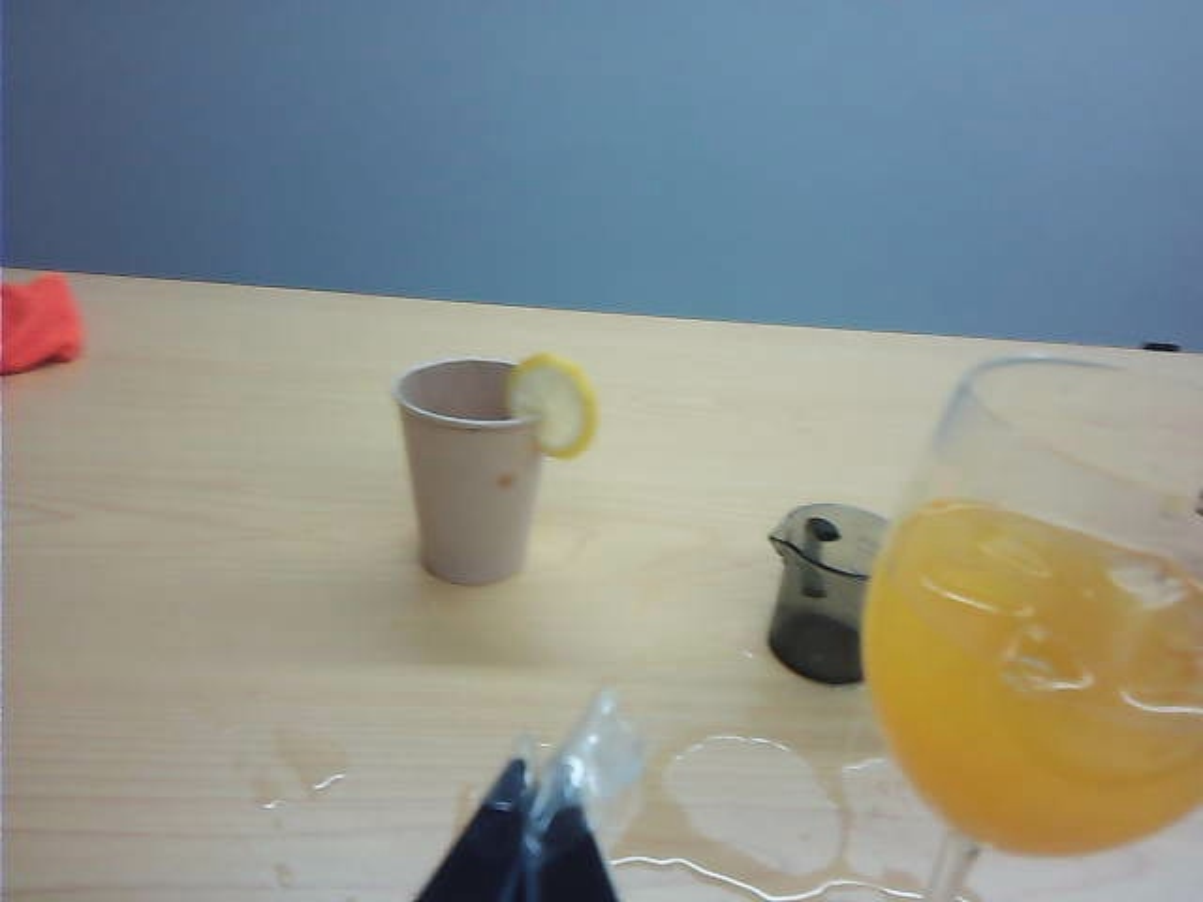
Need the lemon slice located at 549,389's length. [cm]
roughly 4.7 cm
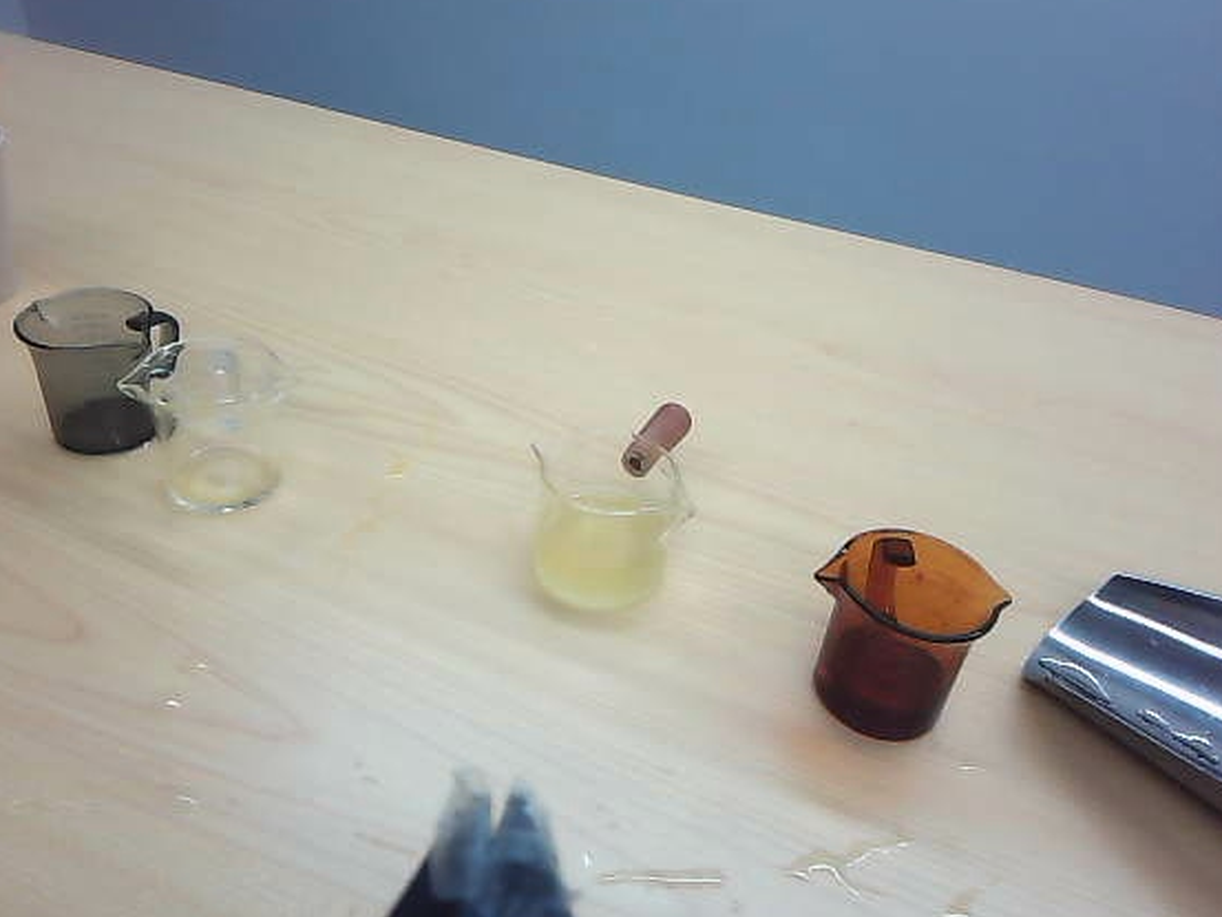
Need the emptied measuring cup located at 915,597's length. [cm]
roughly 7.8 cm
